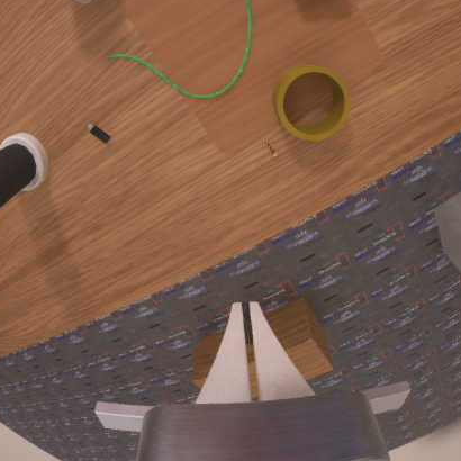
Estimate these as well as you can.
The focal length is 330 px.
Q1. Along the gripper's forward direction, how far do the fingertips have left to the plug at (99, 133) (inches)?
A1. That'd be 11.6 in.

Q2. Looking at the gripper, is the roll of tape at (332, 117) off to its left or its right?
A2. Right, no doubt.

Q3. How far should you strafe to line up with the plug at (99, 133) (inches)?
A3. I'd say 7.1 in left.

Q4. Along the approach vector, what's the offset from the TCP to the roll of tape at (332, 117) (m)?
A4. 0.268 m forward.

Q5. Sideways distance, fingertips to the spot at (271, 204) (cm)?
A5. 6.3 cm right or so.

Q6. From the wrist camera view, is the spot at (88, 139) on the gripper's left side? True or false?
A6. true

